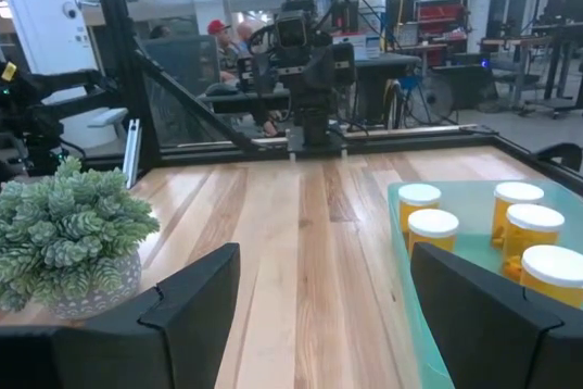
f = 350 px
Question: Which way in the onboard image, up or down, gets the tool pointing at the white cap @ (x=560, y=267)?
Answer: down

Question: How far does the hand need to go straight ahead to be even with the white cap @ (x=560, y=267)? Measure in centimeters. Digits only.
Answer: 12.7

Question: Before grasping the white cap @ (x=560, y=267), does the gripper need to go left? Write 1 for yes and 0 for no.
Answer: 0

